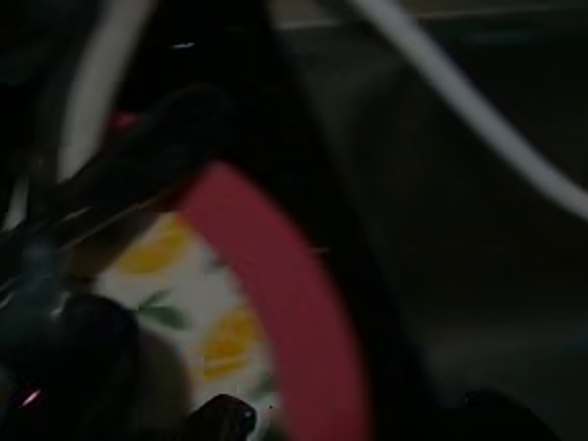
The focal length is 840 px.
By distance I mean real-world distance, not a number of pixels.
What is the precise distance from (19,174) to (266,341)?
79 mm

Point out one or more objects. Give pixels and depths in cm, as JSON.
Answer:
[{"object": "pink-rimmed plate", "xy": [270, 331], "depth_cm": 14.4}]

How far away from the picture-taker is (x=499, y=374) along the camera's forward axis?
0.424m

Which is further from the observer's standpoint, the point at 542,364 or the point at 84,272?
the point at 542,364

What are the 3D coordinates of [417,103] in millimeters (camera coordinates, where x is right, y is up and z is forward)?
(48, 45, 329)

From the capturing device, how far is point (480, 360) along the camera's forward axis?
0.422 metres

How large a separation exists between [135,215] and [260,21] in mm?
110

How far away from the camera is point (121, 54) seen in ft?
0.649

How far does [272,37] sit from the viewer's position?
247 millimetres

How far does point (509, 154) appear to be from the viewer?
31.6cm

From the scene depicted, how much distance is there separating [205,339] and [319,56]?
0.189 m

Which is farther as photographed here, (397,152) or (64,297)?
(397,152)

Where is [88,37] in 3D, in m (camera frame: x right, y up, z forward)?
(-0.048, 0.042, 0.198)

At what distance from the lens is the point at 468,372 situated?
1.379 feet

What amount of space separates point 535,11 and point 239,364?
0.830ft

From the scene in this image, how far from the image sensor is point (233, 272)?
15.4 cm

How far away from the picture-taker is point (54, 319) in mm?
148

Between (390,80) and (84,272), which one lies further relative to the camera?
(390,80)
